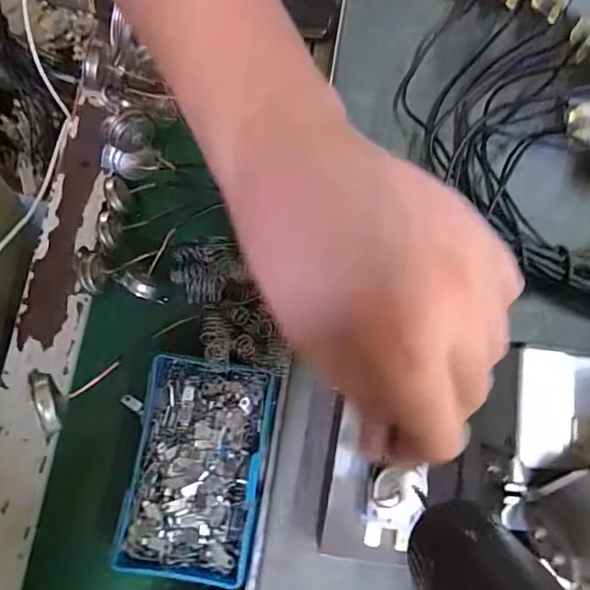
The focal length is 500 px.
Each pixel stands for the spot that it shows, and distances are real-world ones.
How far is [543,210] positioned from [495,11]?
0.14 m

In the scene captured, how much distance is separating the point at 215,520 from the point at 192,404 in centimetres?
6.6

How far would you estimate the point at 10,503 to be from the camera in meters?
0.30

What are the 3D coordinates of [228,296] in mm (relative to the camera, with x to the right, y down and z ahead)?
(-40, 0, 310)

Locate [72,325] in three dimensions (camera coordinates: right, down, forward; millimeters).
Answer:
(-136, 18, 319)

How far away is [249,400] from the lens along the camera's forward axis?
30.6 centimetres

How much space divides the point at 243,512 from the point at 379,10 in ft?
1.07

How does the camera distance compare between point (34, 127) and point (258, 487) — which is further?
point (34, 127)

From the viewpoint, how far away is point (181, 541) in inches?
11.57

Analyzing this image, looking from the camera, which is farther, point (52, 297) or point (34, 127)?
point (34, 127)

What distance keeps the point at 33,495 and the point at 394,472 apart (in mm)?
210

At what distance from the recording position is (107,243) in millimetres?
308

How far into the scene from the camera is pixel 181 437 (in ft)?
1.02

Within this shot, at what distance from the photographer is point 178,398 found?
309 millimetres

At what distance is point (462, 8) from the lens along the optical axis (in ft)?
1.04

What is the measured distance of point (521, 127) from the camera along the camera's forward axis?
0.30 metres

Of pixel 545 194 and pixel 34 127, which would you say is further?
pixel 34 127

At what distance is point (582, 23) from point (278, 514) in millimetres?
305

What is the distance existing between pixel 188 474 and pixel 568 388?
21.2 cm

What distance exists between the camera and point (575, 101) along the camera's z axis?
0.958ft

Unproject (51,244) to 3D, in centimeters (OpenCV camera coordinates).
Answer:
(-15.2, -3.2, 32.1)
